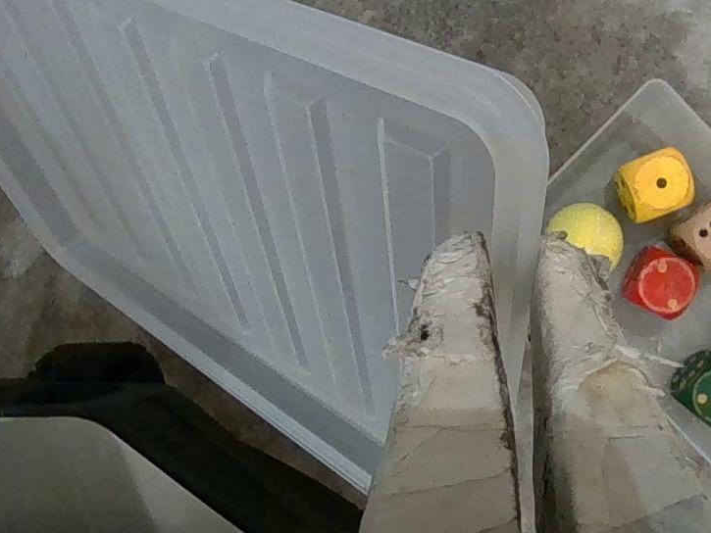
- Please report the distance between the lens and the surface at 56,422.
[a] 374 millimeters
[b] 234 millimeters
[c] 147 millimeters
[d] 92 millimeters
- a
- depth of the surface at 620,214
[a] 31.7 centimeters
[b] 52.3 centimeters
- b
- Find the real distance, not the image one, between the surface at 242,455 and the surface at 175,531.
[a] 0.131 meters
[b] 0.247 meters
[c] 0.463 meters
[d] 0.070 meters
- d
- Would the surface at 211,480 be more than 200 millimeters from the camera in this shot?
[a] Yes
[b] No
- a
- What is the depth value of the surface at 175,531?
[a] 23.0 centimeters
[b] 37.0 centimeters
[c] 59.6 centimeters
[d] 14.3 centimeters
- b
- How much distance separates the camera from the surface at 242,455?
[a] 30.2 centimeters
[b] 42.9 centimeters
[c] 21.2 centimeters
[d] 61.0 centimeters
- b
